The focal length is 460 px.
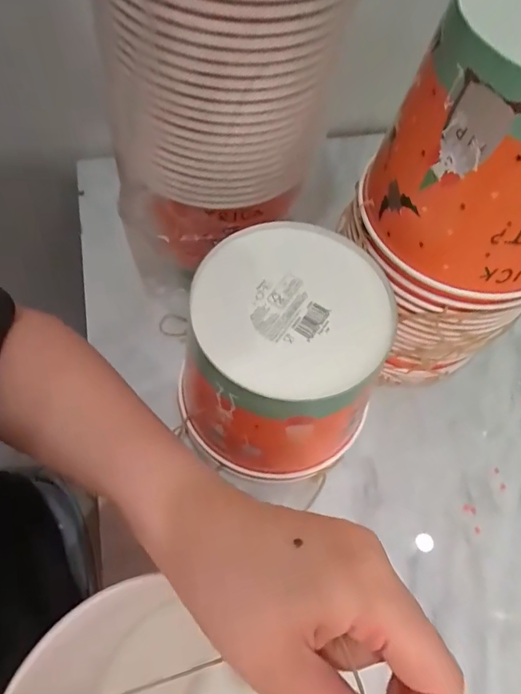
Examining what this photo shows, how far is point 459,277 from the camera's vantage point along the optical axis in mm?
309

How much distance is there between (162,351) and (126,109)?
0.225 metres

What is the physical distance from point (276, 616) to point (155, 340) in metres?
0.318

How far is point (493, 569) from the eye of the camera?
1.261ft

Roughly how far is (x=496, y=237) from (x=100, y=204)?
0.413 metres

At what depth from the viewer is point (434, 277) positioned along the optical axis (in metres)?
0.318

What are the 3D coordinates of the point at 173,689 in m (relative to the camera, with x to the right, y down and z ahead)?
(-0.059, 0.233, 0.316)

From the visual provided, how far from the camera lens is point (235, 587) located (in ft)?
0.614

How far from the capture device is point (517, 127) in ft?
0.741

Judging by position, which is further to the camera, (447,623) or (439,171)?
(447,623)

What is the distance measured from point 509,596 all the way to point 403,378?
0.196 metres

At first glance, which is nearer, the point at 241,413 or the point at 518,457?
the point at 241,413

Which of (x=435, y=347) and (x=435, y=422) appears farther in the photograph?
(x=435, y=422)

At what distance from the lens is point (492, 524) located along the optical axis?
40.0cm

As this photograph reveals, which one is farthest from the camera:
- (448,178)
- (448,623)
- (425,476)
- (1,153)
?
(1,153)

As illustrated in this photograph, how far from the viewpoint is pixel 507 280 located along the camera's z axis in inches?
12.03

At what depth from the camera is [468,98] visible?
9.22 inches

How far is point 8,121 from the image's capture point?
0.621 meters

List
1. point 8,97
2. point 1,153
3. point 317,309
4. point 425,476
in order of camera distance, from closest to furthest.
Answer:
point 317,309 < point 425,476 < point 8,97 < point 1,153

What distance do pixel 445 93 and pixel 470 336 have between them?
193 mm

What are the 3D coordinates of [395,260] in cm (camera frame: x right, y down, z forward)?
(9.6, -6.2, 33.1)

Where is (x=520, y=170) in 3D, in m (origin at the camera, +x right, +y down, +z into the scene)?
(0.134, -0.091, 0.240)

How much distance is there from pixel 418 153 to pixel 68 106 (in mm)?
421
